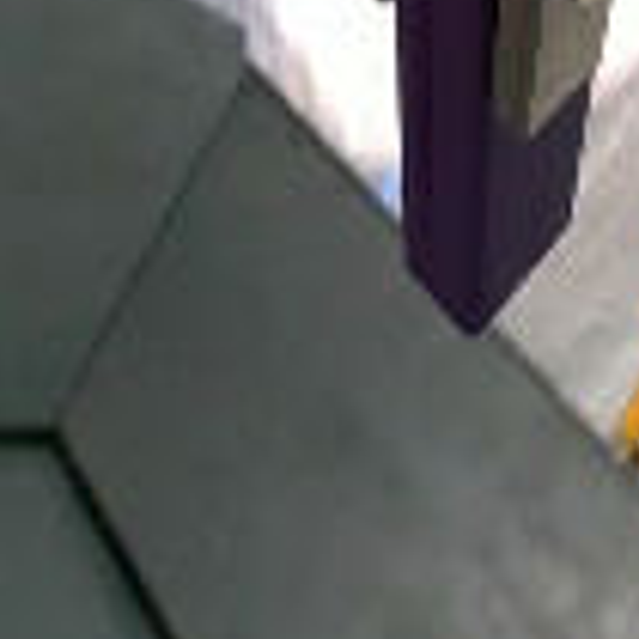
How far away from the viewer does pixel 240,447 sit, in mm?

About 480 millimetres.

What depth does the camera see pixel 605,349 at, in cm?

About 57.4 centimetres.

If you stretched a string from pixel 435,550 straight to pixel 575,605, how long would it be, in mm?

About 66 millimetres.

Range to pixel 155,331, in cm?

About 51.9 centimetres.

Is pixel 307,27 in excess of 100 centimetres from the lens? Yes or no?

No.

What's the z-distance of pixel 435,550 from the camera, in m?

About 0.446 metres.

